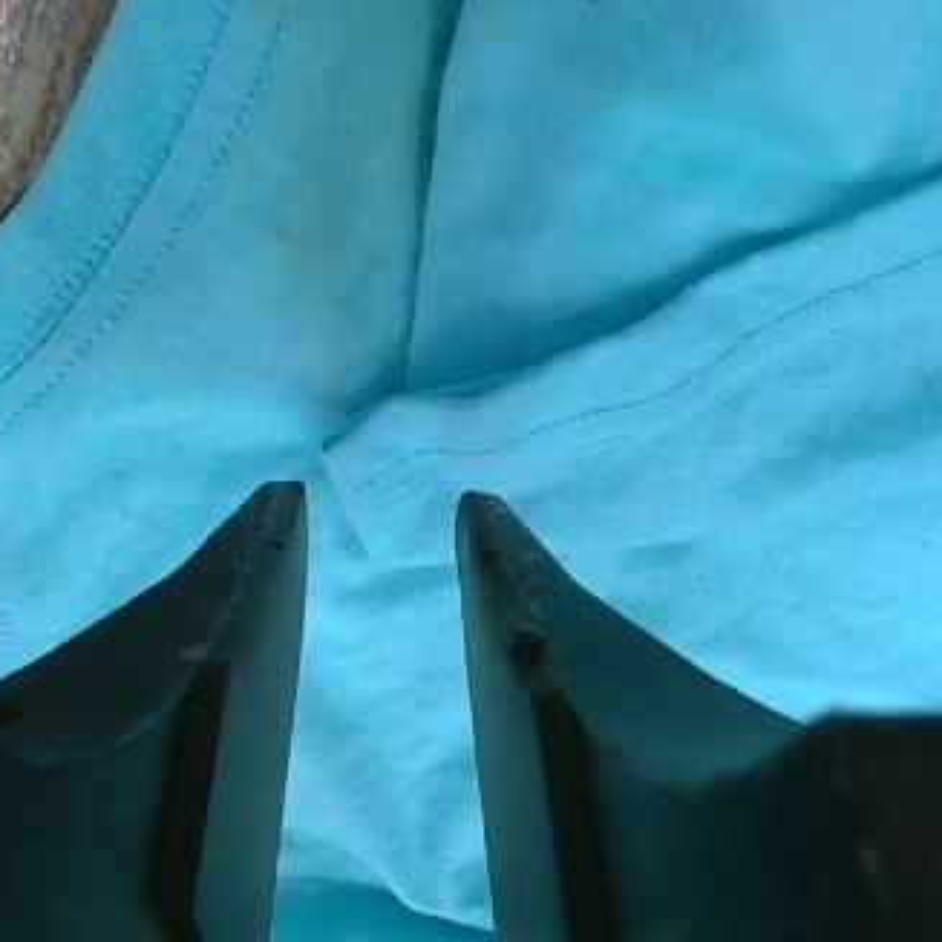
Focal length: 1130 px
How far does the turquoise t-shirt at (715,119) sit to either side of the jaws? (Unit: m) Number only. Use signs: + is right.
0.046
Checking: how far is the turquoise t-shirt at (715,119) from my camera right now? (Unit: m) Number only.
0.156
